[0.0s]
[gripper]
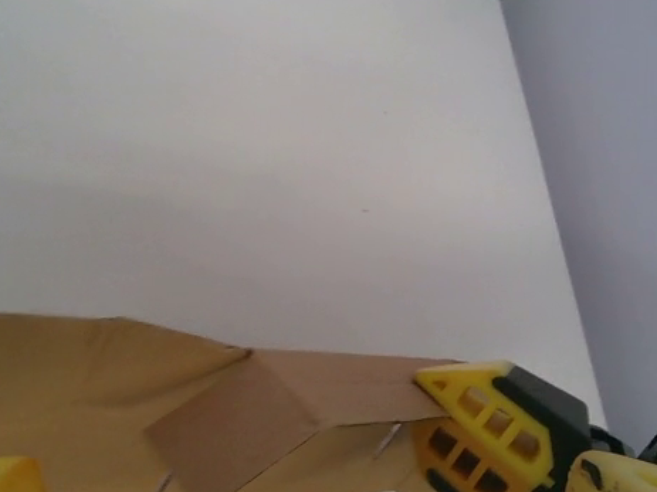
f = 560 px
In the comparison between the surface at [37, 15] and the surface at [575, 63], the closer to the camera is the surface at [37, 15].
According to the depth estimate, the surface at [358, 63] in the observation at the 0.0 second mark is 44.7 centimeters from the camera.
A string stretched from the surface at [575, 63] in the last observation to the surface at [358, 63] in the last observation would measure 37.9 centimeters.
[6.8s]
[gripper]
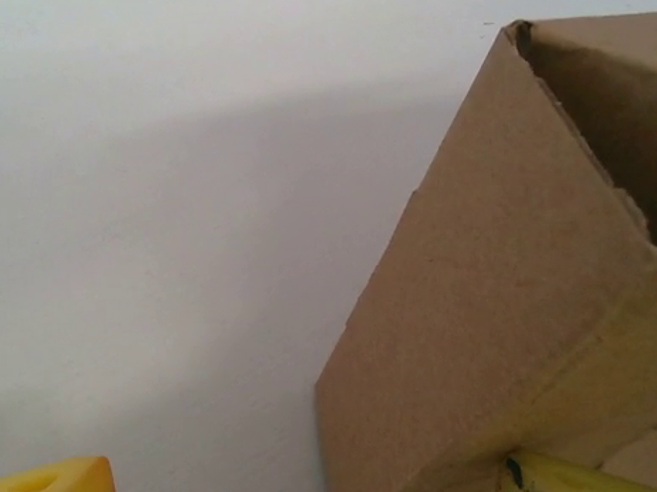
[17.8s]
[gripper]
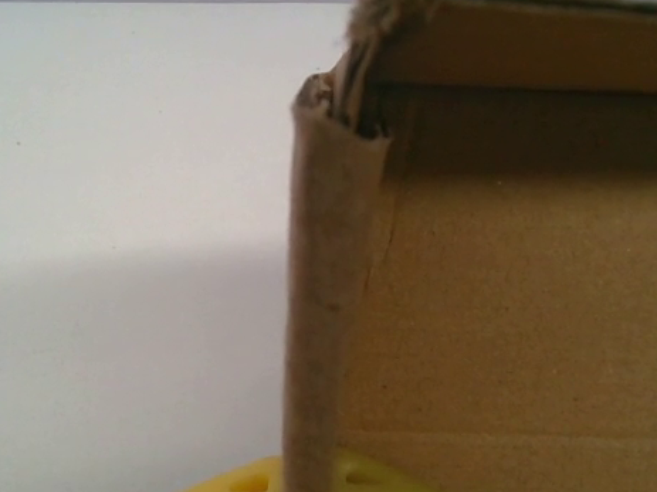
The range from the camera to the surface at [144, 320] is 21.7 centimeters.
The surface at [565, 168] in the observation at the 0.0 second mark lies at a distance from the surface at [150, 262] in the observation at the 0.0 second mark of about 58.6 centimeters.
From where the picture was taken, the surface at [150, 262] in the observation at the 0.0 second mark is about 27.0 centimeters away.
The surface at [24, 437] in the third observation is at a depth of 17.6 centimeters.
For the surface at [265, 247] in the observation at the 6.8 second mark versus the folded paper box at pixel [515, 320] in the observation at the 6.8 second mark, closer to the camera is the folded paper box at pixel [515, 320] in the observation at the 6.8 second mark.
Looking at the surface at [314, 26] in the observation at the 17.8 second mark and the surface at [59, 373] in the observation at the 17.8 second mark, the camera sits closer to the surface at [59, 373] in the observation at the 17.8 second mark.
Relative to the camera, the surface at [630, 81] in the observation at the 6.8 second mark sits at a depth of 7.8 centimeters.
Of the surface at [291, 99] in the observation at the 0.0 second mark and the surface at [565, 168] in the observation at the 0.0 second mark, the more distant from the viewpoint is the surface at [565, 168] in the observation at the 0.0 second mark.
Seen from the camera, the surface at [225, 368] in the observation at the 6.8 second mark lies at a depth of 13.6 centimeters.
